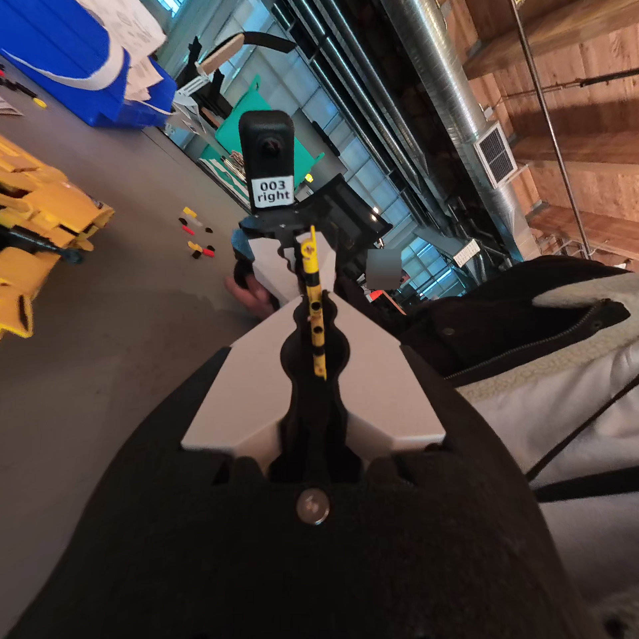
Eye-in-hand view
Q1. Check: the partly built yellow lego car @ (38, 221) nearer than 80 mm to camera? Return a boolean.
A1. False

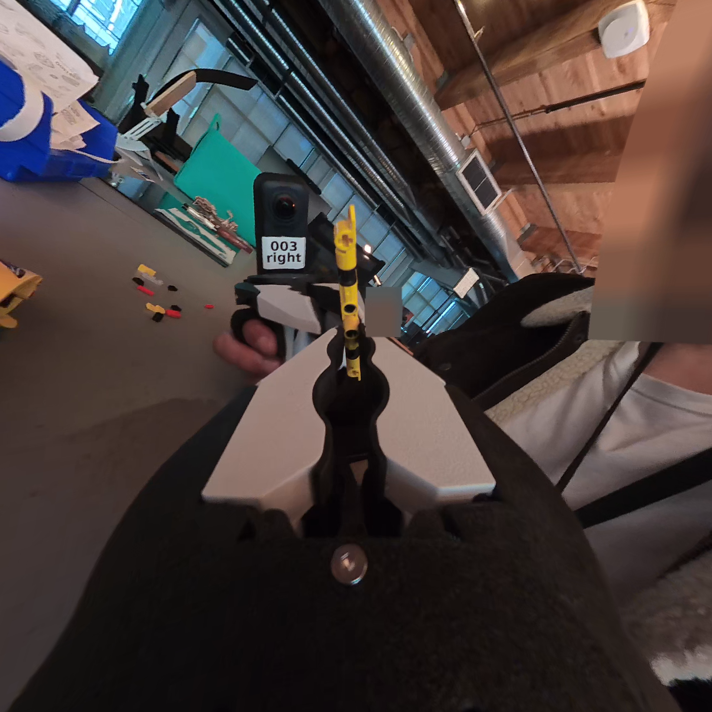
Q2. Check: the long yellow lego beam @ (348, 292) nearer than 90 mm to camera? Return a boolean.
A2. False

